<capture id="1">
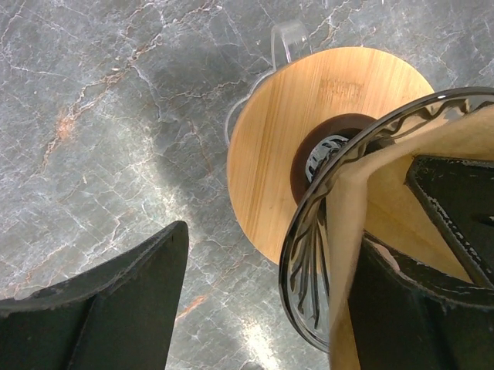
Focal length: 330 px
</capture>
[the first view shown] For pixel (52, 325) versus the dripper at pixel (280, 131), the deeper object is the dripper at pixel (280, 131).
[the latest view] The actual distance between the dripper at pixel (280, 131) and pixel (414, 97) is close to 6.9 cm.
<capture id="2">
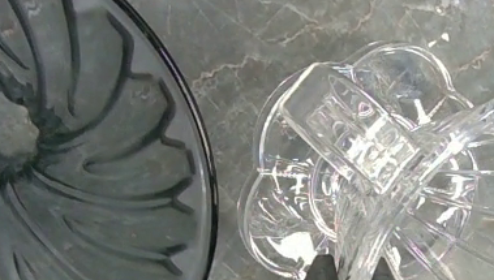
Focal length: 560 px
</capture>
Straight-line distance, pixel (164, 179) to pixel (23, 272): 5.4 cm.
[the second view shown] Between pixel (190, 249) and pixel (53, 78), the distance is 6.9 cm.
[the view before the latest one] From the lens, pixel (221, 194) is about 26.0 cm away.
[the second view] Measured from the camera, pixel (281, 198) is 20.7 cm away.
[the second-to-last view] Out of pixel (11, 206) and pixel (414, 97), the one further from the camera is pixel (11, 206).
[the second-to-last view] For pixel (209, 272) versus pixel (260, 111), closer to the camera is pixel (260, 111).
